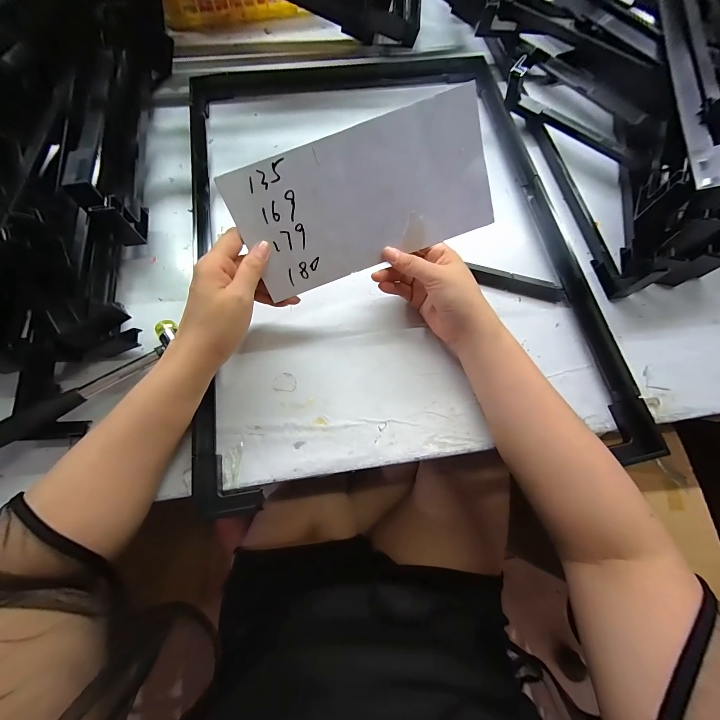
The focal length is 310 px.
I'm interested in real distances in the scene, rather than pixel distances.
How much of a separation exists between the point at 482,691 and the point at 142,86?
77.3 centimetres

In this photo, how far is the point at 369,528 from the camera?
19.40 inches

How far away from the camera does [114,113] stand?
1.303 feet

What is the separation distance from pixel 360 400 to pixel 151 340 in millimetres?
235

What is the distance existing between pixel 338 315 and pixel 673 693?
0.36 meters

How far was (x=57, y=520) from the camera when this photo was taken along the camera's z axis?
0.741 ft

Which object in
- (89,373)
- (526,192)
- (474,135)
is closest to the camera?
(474,135)

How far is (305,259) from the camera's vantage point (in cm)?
30.6

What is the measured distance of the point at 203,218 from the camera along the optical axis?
1.258 ft

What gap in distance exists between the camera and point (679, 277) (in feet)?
1.19

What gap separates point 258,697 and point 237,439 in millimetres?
191

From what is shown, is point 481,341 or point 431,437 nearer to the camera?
point 481,341

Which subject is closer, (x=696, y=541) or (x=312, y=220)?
(x=312, y=220)

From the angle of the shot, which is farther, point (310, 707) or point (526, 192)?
point (526, 192)

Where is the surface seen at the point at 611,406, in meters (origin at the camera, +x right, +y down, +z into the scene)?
(0.262, 0.048, 0.322)

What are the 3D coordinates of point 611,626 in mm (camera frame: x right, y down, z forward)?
(174, 184, 214)

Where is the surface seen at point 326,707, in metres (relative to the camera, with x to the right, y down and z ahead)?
(-0.022, 0.229, 0.203)

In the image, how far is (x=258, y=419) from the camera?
320mm

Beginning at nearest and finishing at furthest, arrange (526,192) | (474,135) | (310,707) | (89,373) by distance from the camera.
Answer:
(310,707), (474,135), (89,373), (526,192)

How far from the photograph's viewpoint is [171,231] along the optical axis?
39.3 centimetres

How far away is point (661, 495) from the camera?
1.205 ft

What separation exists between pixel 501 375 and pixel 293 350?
0.704 ft

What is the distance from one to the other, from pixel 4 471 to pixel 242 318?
282 millimetres
